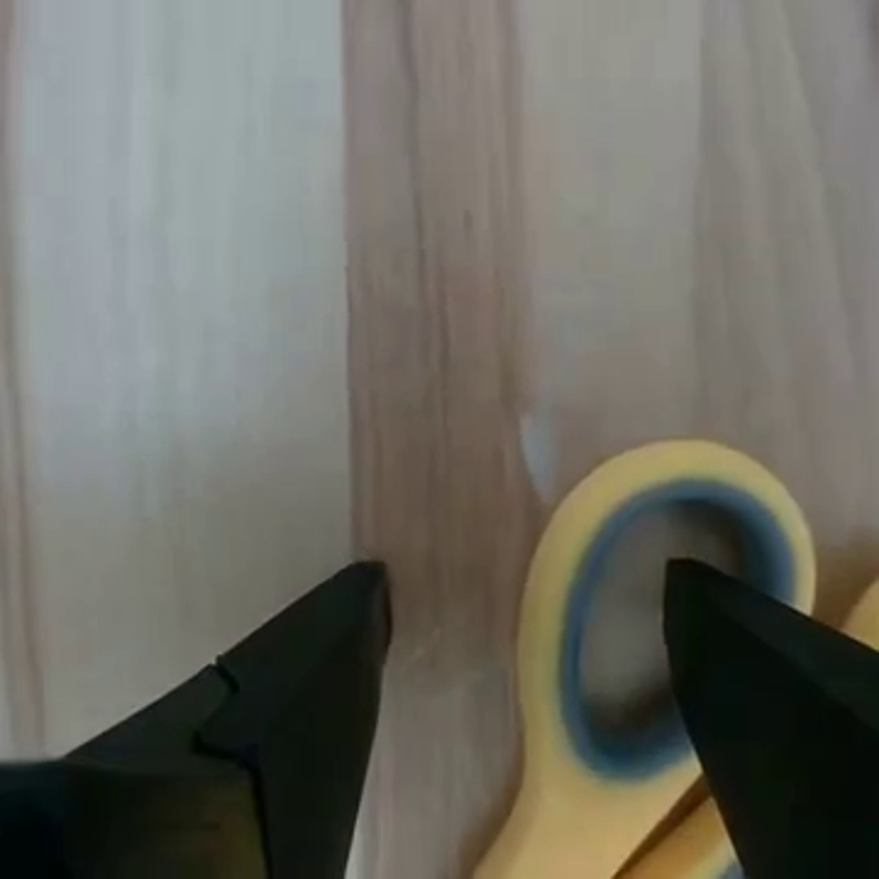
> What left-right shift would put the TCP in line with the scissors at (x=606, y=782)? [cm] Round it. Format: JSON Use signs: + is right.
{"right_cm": 1}
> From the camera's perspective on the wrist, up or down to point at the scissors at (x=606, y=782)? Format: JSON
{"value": "down"}
